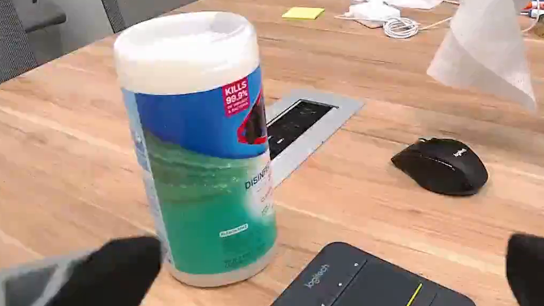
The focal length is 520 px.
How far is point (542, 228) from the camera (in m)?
0.488
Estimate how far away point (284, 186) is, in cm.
56.6
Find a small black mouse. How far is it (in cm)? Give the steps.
Pixel: (443, 166)
Opposite edges: (414, 142), (476, 191)
Span in pixels = √((476 − 414)² + (191 − 142)²) = 79 px
True span ≈ 8.2 cm
Distance from the camera = focal length × true span ÷ span in pixels = 520 × 8.2 ÷ 79 = 54.0 cm
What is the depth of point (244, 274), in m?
0.438
